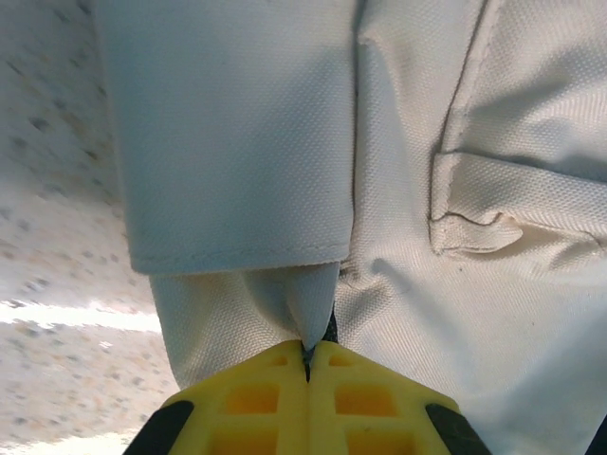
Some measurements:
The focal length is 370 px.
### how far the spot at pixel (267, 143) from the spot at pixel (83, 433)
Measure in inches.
Around 4.9 in.

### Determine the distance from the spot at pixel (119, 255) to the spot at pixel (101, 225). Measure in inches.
I'd say 0.4 in.

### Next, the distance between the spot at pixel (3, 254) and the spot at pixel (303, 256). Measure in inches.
3.2 in or so.

